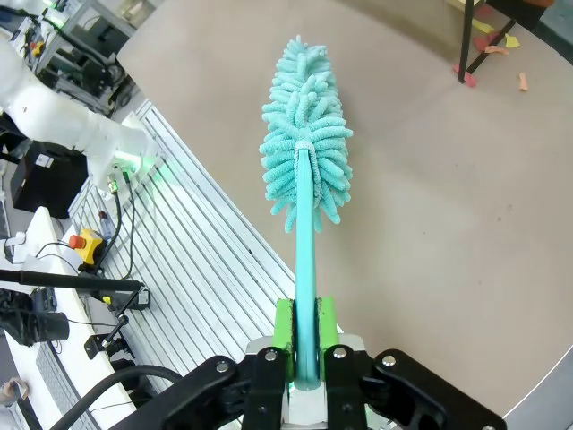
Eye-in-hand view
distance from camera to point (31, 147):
63.9 inches.
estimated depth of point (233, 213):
26.9 inches.
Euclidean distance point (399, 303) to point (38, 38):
94.1 inches.
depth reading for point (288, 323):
5.0 inches.
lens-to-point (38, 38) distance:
54.9 inches.
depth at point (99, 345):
25.4 inches.
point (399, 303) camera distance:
16.1 inches.
